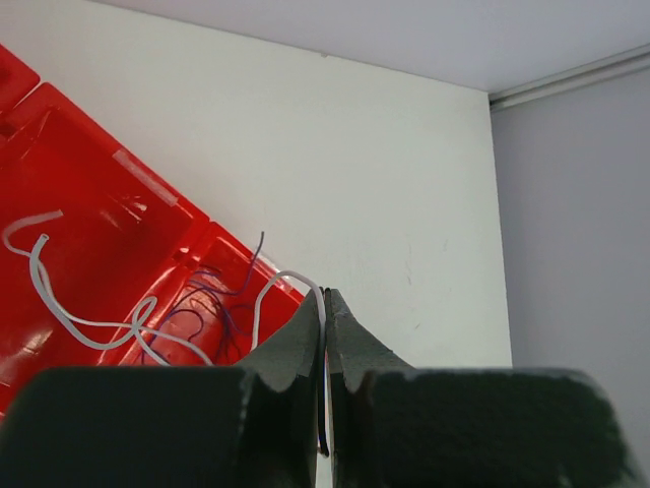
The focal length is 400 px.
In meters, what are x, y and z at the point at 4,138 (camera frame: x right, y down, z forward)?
(-0.164, -0.057, 0.201)

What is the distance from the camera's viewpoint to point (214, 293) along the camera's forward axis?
346 mm

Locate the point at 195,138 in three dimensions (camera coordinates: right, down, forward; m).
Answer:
(-0.117, -0.098, 0.351)

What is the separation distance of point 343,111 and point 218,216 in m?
0.208

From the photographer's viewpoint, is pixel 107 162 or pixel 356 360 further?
pixel 107 162

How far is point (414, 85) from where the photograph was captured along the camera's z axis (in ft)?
1.863

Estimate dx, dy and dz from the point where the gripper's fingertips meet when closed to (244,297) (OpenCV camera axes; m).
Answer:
(-0.069, 0.023, 0.190)

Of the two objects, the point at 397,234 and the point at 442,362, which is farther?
the point at 442,362

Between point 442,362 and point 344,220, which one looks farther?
point 442,362

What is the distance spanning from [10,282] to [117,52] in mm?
188

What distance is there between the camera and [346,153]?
0.475 meters

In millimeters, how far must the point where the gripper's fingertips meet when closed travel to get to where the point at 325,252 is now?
301

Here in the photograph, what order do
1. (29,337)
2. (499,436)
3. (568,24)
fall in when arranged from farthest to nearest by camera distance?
(568,24)
(29,337)
(499,436)

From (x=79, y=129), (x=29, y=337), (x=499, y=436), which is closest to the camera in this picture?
(x=499, y=436)

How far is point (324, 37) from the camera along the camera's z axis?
0.414 meters

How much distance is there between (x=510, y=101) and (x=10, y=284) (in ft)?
2.544

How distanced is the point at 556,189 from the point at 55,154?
73.9cm

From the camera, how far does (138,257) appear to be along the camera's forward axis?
0.990 feet

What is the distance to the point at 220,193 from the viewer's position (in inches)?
14.42

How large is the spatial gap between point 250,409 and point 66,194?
0.311 metres

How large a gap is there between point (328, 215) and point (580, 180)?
19.41 inches

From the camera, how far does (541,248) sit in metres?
0.739

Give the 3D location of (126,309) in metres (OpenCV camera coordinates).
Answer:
(-0.124, 0.037, 0.245)

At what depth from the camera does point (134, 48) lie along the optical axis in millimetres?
318

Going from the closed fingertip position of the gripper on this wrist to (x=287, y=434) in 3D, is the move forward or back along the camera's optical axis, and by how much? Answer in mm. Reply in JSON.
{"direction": "back", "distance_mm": 97}

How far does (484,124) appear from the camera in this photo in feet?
2.313

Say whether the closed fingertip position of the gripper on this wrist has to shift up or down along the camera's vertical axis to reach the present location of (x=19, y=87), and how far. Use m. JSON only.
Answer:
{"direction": "up", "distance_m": 0.102}
